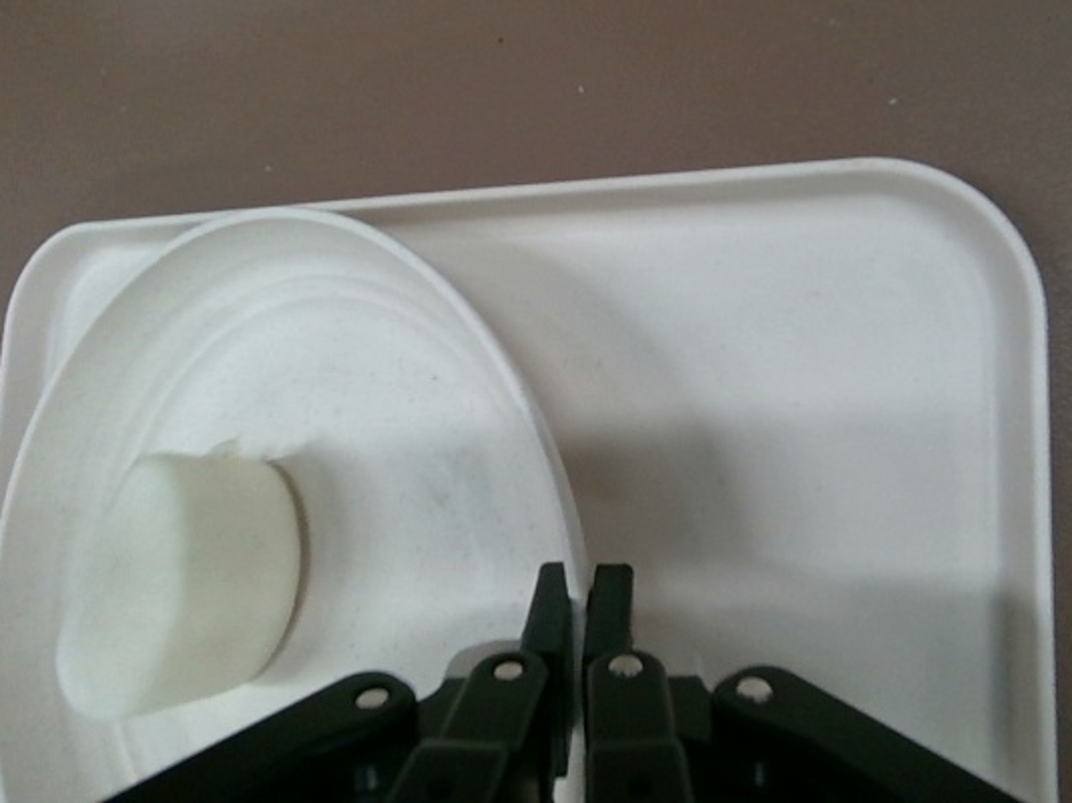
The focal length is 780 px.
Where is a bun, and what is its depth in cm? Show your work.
Pixel: (187, 579)
Endpoints: (179, 454), (179, 705)
Size in pixels = 705 - 454 = 251 px
Actual size: about 5.8 cm
Depth = focal length * actual size / size in pixels = 780 * 5.8 / 251 = 18.0 cm
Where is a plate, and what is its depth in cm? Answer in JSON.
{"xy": [400, 392], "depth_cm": 19.4}
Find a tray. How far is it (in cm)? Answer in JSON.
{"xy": [834, 422], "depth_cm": 16.3}
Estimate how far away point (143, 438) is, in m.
0.22
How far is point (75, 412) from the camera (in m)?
0.21
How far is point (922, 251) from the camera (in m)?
0.16
